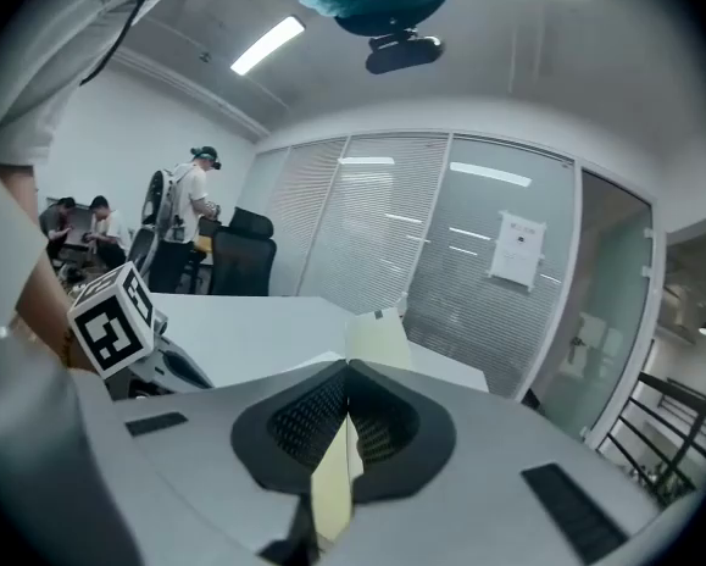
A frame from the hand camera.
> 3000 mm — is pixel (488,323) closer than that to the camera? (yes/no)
yes
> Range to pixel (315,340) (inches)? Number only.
24.1
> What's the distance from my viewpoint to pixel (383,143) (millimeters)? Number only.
1605
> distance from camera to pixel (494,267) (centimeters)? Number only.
111.4
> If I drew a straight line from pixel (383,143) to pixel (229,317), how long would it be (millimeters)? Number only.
2008
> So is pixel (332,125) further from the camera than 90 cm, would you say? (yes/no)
yes
